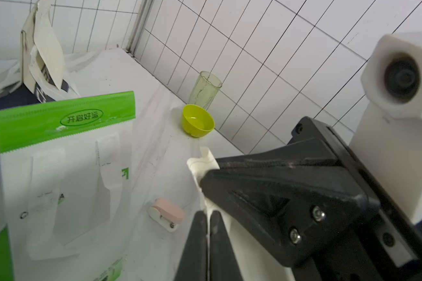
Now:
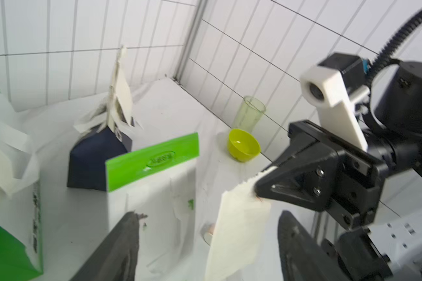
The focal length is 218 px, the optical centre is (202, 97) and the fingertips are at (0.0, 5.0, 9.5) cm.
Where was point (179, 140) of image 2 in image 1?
[108, 97]
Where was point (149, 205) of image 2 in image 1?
[66, 173]
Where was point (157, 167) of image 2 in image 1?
[76, 127]
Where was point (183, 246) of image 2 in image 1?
[114, 220]
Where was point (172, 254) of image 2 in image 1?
[99, 229]
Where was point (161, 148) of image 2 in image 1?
[82, 104]
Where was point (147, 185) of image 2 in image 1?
[62, 148]
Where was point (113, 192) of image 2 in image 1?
[8, 153]
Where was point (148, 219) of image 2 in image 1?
[66, 189]
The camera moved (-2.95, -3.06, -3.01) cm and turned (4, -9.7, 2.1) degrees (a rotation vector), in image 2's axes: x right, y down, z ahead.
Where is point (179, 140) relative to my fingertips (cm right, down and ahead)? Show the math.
In image 1: (108, 97)
Lens distortion: small
Corrected for the turn = (108, 97) rotated by (-4, 9.7, -2.1) degrees = (149, 114)
Shift in x = 149 - 179 = -30 px
Pixels from centre = 149 - 202 = -53 px
Depth = (focal length × move right - pixels from centre × move ahead) / shift = (218 × (-2.95) - (-53) × (-3.01)) / (-30) = (-643.1 - 159.53) / (-30) = -802.63 / (-30) = 26.8 cm
Right of the camera ≈ -2.9 cm
Down from the camera ≈ 5.0 cm
Offset = (right, down, depth) - fingertips = (-2.9, 5.0, 26.8) - (0.0, 5.0, 9.5) = (-2.9, 0.0, 17.3) cm
Would closing now pinch that exact spot? no
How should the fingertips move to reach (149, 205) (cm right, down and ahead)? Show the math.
In image 1: (66, 173)
Lens distortion: small
Corrected for the turn = (66, 173) rotated by (-4, 9.7, -2.1) degrees = (113, 187)
Shift in x = 113 - 149 = -36 px
Pixels from centre = 113 - 202 = -89 px
Depth = (focal length × move right - pixels from centre × move ahead) / shift = (218 × (-2.95) - (-89) × (-3.01)) / (-36) = (-643.1 - 267.89) / (-36) = -910.99 / (-36) = 25.3 cm
Right of the camera ≈ -6.3 cm
Down from the camera ≈ 11.8 cm
Offset = (right, down, depth) - fingertips = (-6.3, 11.8, 25.3) - (0.0, 5.0, 9.5) = (-6.3, 6.8, 15.8) cm
Would closing now pinch that exact spot? no
